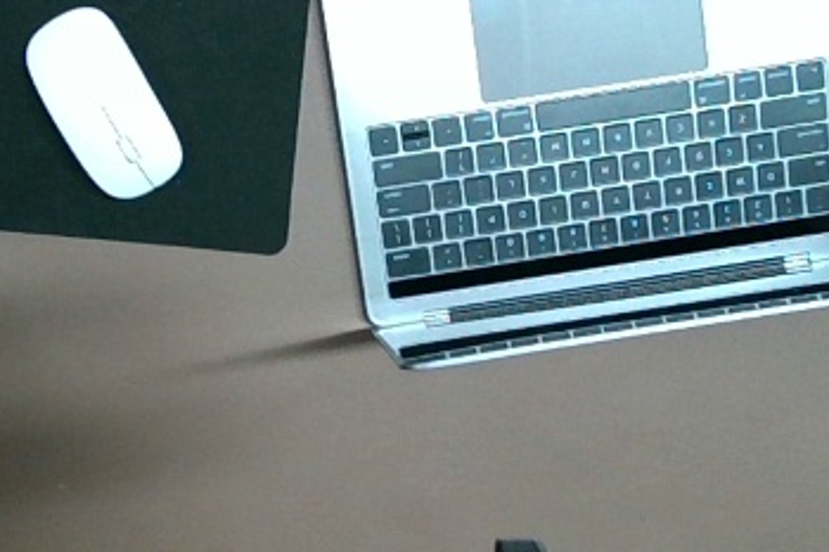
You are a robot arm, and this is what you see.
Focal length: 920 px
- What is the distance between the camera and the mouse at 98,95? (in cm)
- 51.6 centimeters
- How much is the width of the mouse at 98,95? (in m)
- 0.057 meters
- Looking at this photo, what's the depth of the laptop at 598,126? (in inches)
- 21.2 inches
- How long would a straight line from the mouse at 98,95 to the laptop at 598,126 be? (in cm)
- 29.0 centimeters
